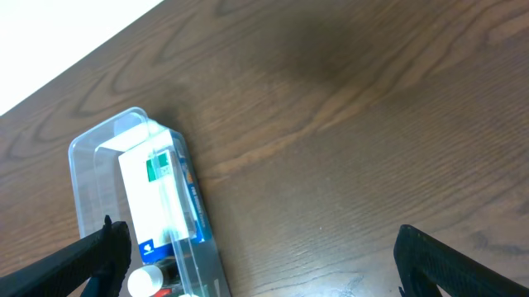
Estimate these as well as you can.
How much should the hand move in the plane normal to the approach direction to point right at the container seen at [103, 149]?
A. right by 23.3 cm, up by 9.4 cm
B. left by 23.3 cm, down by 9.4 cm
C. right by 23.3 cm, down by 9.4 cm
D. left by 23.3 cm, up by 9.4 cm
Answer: B. left by 23.3 cm, down by 9.4 cm
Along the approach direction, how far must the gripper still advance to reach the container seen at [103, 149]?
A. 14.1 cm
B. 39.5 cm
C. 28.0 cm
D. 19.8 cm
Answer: C. 28.0 cm
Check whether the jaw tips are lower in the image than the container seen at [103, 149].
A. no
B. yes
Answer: B. yes
